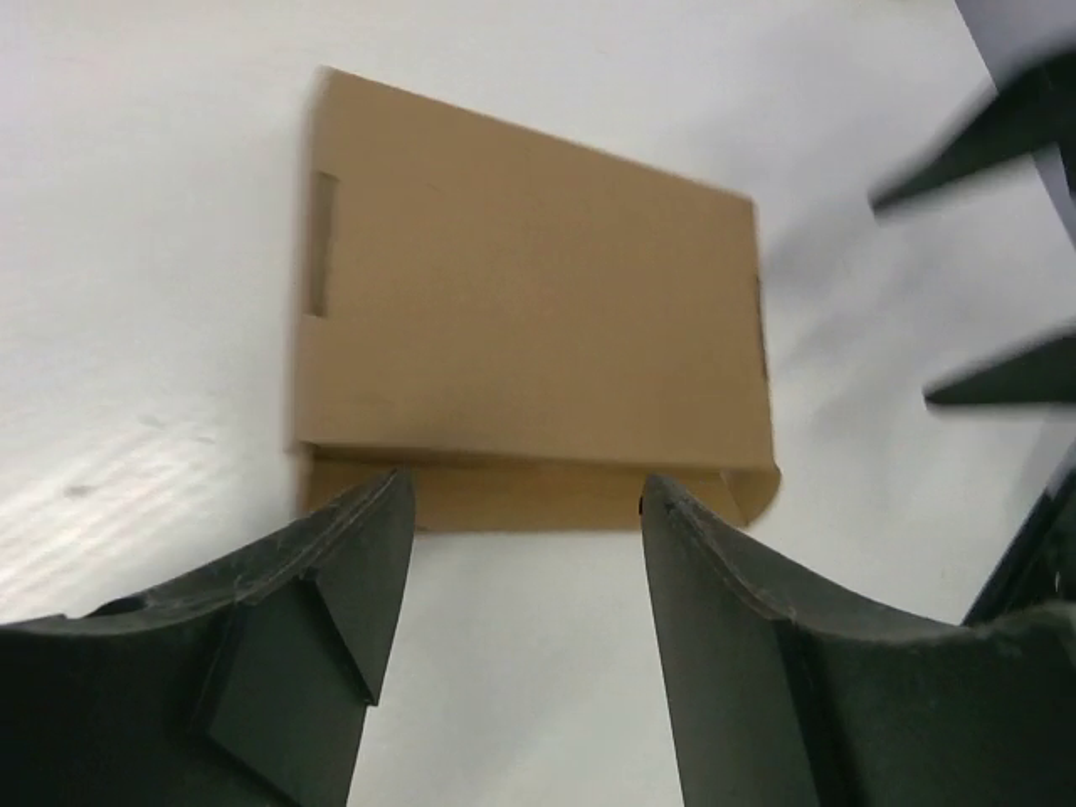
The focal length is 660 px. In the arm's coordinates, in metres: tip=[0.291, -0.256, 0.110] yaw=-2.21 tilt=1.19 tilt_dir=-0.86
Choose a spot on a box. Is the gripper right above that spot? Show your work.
Box: at (532, 323)
Spot straight below the gripper: (397, 514)
Error right in the image: about 0.037 m
Error up in the image: about 0.070 m
Image right, in the arm's axes = (cos(yaw), sin(yaw)) = (cos(-2.21), sin(-2.21)) = (-0.597, -0.803)
Image up, in the arm's axes = (-sin(yaw), cos(yaw)) = (0.803, -0.597)
Move = error right * image right + error up * image up = 0.037 * (-0.597, -0.803) + 0.070 * (0.803, -0.597) = (0.034, -0.072) m
Target = tip + move = (0.291, -0.256) + (0.034, -0.072) = (0.325, -0.328) m
Distance to move = sqrt(0.034^2 + (-0.072)^2) = 0.080 m
Lined up (within 0.02 m)? 0.080 >= 0.02, so no
